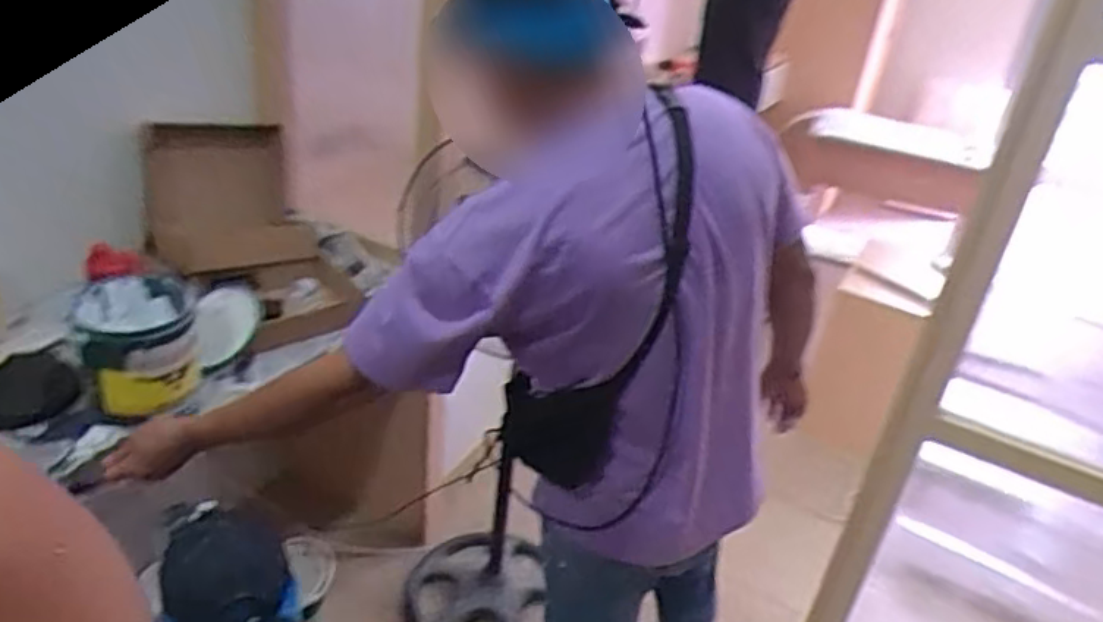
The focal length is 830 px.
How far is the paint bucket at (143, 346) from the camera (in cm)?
131.4
